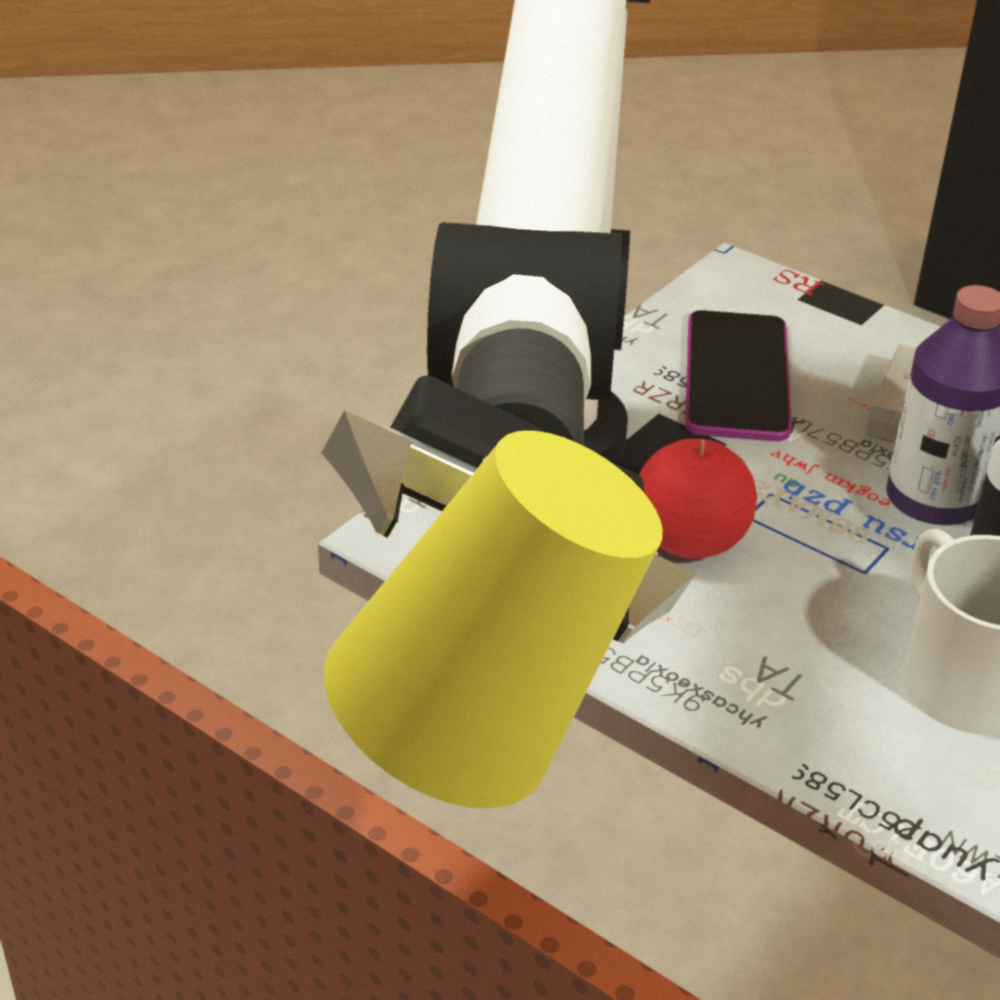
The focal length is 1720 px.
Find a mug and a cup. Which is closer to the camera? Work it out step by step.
Mug: pixel (952, 639), depth ≈ 97.2 cm
Cup: pixel (495, 623), depth ≈ 56.5 cm
Compare the depths: 56.5 < 97.2
Closer to the camera: cup
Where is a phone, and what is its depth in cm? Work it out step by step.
Position in the image: (737, 376)
Edges: (686, 373), (788, 377)
Size in pixels = √((788 - 686)² + (377 - 373)²) = 102 px
True size ≈ 7.5 cm
Distance = focal length · true size / size in pixels = 1720 · 7.5 / 102 = 126.5 cm
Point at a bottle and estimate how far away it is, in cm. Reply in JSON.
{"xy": [950, 415], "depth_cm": 109.7}
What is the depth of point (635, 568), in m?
0.57
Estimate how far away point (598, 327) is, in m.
0.77
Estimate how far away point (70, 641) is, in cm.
77.9
